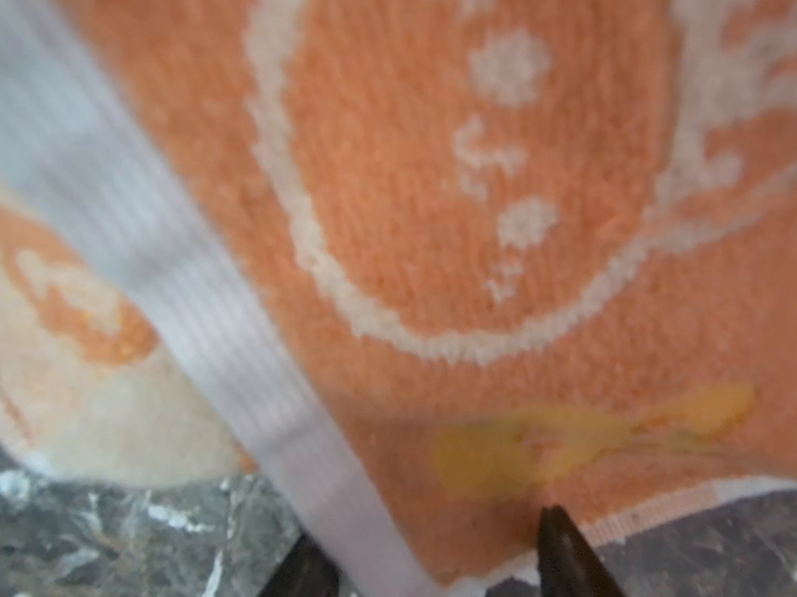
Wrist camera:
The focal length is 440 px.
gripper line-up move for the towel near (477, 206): right: 0.006 metres and up: 0.071 metres
